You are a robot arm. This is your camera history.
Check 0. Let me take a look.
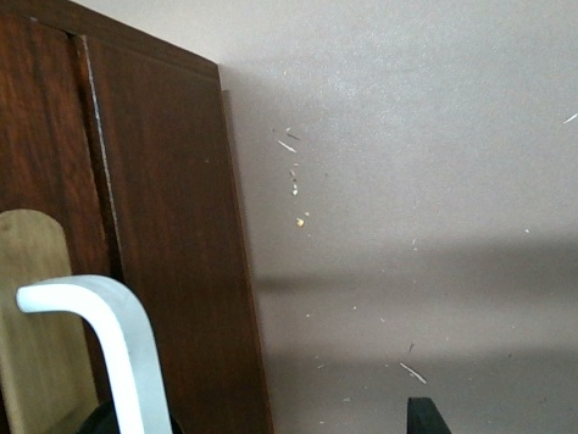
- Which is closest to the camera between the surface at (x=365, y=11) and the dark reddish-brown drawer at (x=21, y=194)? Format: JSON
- {"estimate": "dark reddish-brown drawer at (x=21, y=194)"}
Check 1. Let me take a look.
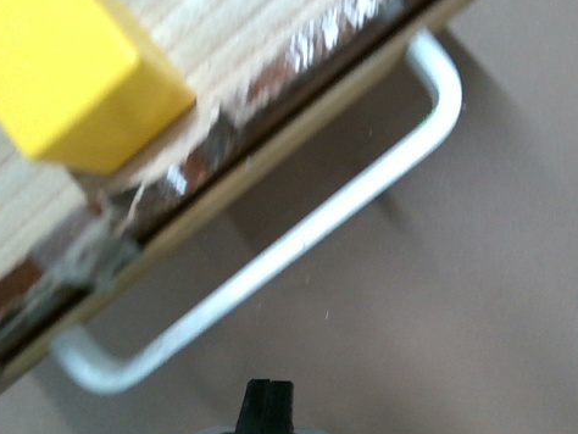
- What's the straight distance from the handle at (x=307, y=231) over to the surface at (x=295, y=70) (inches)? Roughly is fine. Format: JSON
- {"estimate_in": 2}
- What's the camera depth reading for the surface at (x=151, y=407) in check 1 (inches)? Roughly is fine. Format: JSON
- {"estimate_in": 12}
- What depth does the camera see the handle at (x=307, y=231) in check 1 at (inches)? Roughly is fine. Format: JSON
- {"estimate_in": 6}
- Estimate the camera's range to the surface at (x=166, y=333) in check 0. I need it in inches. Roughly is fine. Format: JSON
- {"estimate_in": 8}
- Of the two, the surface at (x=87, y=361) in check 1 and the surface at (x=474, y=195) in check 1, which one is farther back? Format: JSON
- {"estimate": "surface at (x=474, y=195) in check 1"}
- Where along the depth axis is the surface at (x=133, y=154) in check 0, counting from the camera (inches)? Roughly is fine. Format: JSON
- {"estimate_in": 7}
